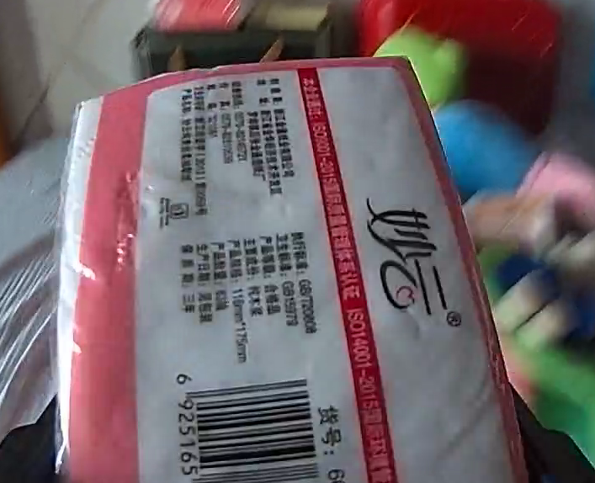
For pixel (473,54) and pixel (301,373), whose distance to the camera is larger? Pixel (473,54) is farther.
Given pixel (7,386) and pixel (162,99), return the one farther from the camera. The farther one is pixel (7,386).
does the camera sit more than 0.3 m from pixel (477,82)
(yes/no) yes
